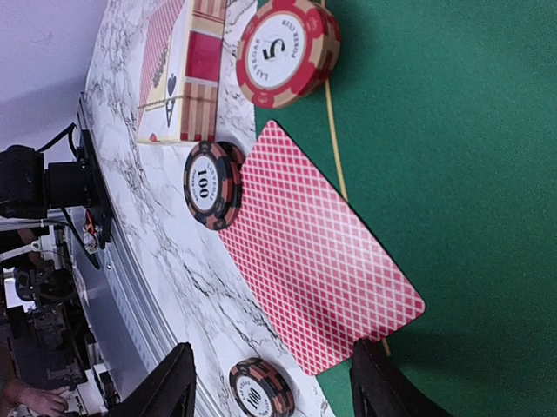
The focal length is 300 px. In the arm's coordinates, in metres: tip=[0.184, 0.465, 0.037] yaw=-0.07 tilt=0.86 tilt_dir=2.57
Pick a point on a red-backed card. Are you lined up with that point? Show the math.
Red-backed card: pixel (329, 287)
Where the gripper would land if lowered vertically: (313, 336)
Gap right in the picture ≈ 0.006 m
Gap up in the picture ≈ 0.023 m
Picture right, in the arm's axes = (cos(yaw), sin(yaw)) = (cos(-0.07), sin(-0.07)) = (0.998, -0.070)
Picture up, in the arm's axes = (-sin(yaw), cos(yaw)) = (0.070, 0.998)
Move = gap right · picture right + gap up · picture up = 0.006 · (0.998, -0.070) + 0.023 · (0.070, 0.998) = (0.008, 0.023) m
New position = tip + move = (0.184, 0.465) + (0.008, 0.023) = (0.192, 0.488) m
Distance to move = √(0.008² + 0.023²) = 0.024 m
Lined up (within 0.02 m)? 0.024 ≥ 0.02, so no
